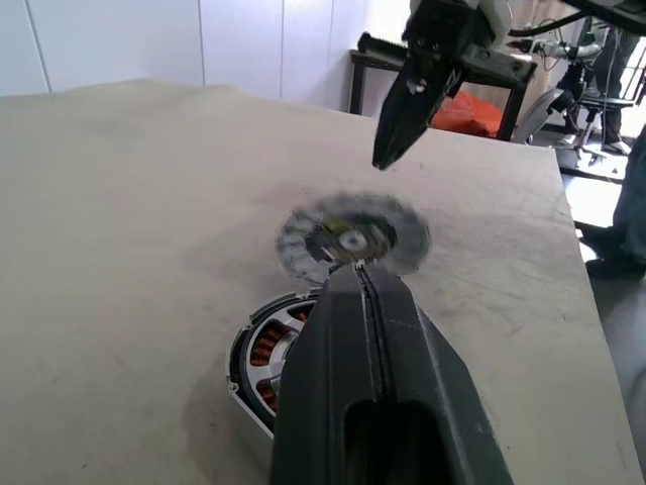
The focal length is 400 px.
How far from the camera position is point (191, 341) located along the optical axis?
0.640 feet

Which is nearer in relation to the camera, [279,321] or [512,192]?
[279,321]

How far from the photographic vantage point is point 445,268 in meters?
0.259

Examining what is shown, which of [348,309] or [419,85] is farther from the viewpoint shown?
[419,85]

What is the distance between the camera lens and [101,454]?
0.468 ft

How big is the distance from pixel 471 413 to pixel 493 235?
277mm

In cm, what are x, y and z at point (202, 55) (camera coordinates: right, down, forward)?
(-27.8, -43.5, 89.5)

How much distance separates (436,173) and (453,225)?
5.29 inches

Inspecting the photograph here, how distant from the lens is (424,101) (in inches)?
9.69

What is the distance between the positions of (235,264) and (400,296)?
185mm

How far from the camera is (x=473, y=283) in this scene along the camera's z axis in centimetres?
25.1

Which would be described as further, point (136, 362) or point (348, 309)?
point (136, 362)

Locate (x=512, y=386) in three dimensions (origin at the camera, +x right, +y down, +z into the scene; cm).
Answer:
(8.7, 6.6, 18.1)

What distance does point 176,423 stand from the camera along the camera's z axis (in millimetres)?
156

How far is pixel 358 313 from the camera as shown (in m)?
0.071

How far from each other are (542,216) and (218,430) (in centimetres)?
33.5

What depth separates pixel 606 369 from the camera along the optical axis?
195 mm

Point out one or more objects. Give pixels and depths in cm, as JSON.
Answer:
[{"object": "motor housing", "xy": [252, 354], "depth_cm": 14.8}]
